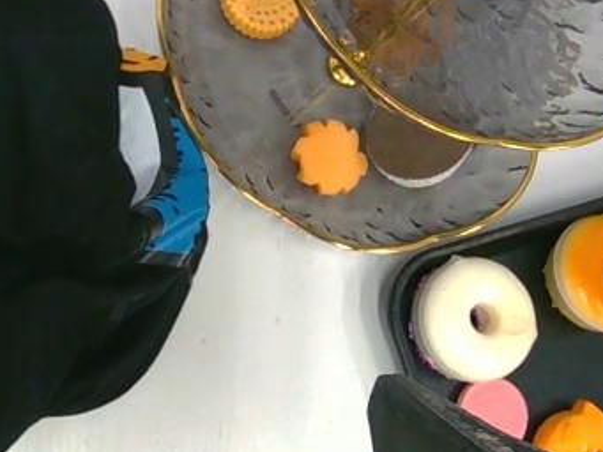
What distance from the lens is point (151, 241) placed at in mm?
317

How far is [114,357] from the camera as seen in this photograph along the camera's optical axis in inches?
14.04

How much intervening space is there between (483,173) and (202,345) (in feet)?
0.614

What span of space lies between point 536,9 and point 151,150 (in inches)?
7.19

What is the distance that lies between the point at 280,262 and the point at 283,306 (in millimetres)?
25

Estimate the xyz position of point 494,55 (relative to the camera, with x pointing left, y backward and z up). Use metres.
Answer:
(-0.079, -0.351, 0.071)

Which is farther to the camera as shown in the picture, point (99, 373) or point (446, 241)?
point (446, 241)

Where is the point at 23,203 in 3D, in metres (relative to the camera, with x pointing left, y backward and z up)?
(0.114, -0.303, 0.010)

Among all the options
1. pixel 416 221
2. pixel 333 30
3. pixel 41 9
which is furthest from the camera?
pixel 416 221

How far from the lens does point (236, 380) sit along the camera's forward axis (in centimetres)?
40.7

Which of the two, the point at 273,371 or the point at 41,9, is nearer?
the point at 41,9

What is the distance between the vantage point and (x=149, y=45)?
430 mm

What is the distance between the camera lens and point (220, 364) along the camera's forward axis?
15.96 inches

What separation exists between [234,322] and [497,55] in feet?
0.596

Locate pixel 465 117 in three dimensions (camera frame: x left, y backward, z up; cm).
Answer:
(-6.2, -32.1, 4.2)

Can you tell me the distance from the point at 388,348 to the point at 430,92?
0.174 metres

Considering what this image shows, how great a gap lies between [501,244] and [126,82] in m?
0.239

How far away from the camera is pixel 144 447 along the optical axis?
0.380 m

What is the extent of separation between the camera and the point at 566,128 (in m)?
0.338

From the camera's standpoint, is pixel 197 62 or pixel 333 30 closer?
pixel 333 30

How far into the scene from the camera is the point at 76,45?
335mm

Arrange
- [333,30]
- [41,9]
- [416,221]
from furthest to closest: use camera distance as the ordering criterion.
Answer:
1. [416,221]
2. [41,9]
3. [333,30]

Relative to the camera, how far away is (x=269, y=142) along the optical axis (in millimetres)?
439
